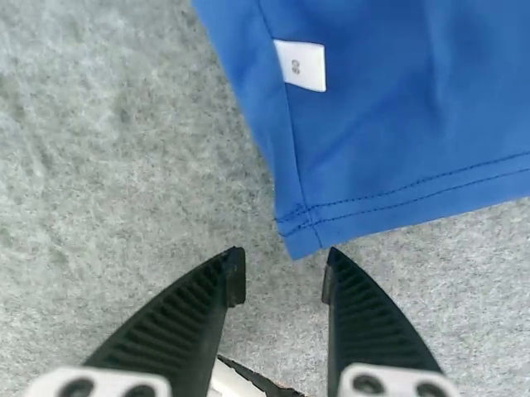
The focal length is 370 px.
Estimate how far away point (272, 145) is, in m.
0.133
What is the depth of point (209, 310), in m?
0.103
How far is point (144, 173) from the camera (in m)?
0.172
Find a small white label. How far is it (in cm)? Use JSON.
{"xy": [302, 62], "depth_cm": 11.3}
